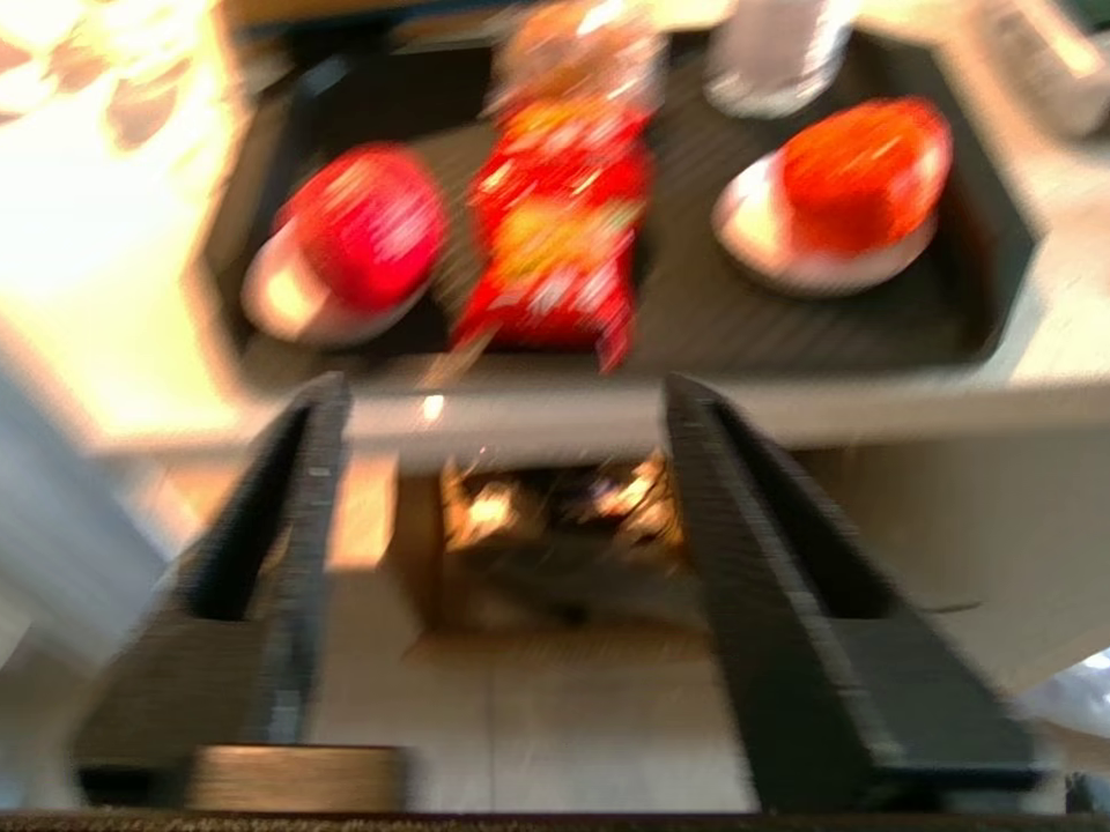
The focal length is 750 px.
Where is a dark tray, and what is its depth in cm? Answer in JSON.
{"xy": [723, 327], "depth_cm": 38.2}
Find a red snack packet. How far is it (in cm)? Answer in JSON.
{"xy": [866, 163], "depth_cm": 35.0}
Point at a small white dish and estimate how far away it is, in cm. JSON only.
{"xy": [290, 307], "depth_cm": 41.1}
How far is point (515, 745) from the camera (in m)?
1.092
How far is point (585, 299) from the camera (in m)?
0.359
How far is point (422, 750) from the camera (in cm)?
110.1
